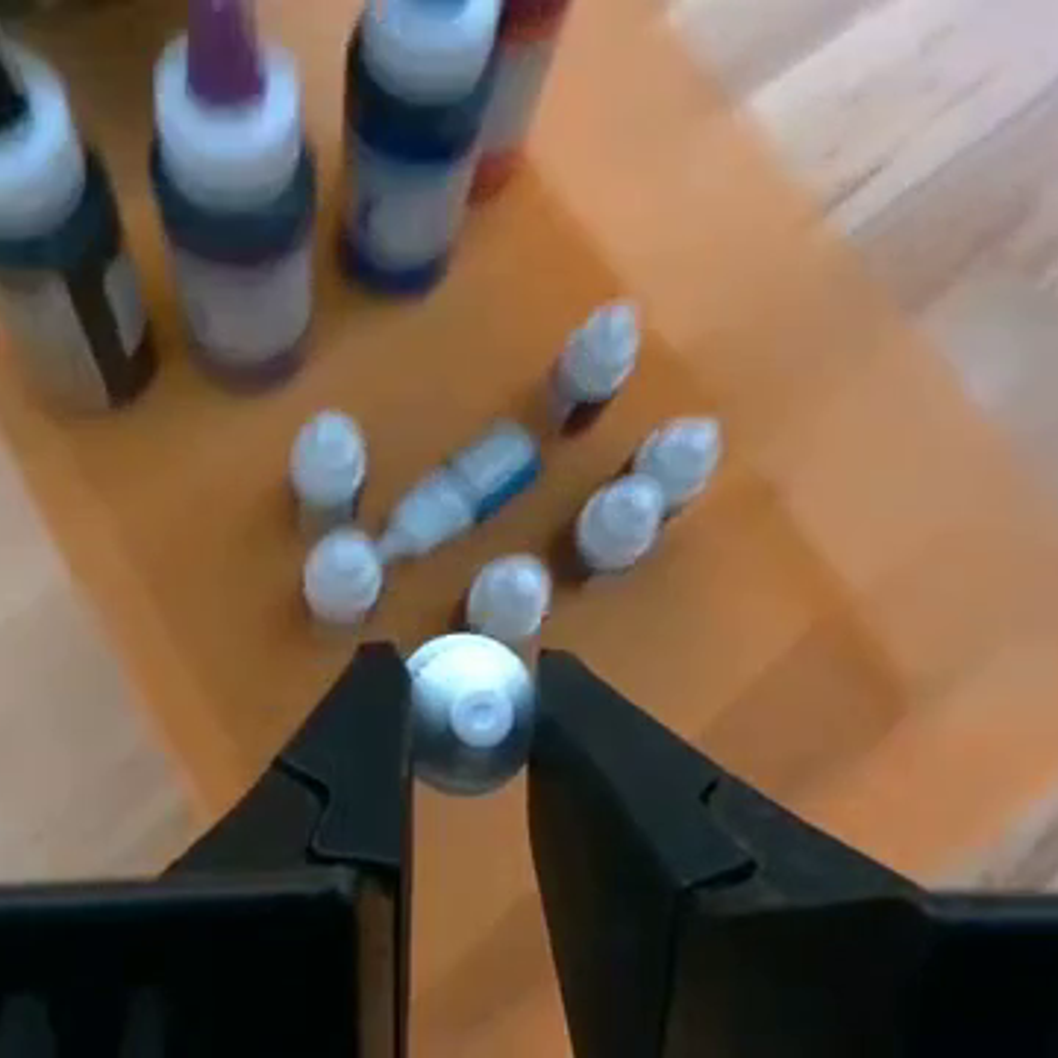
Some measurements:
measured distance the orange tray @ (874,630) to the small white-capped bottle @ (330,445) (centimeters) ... 16.2
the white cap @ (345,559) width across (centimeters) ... 1.7
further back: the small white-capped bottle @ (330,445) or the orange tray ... orange tray
